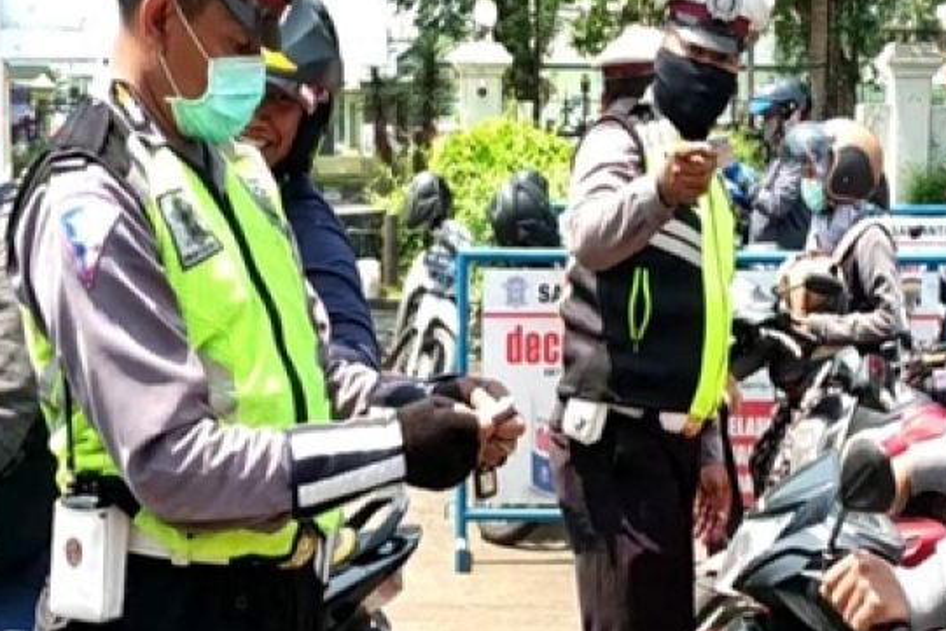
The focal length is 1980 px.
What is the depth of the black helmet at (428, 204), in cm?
996.1
